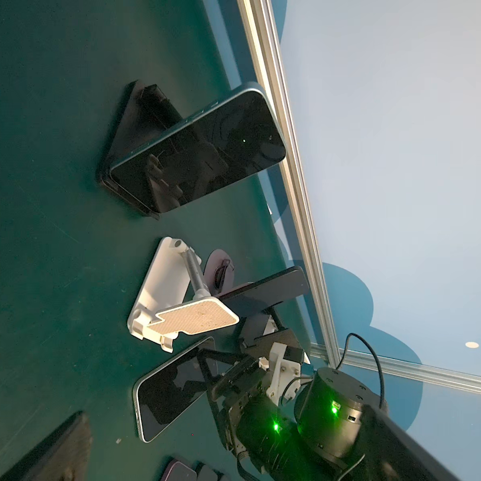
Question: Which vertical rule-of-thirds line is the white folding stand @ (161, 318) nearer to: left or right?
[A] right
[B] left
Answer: B

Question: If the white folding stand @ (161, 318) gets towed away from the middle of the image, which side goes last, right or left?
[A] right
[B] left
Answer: A

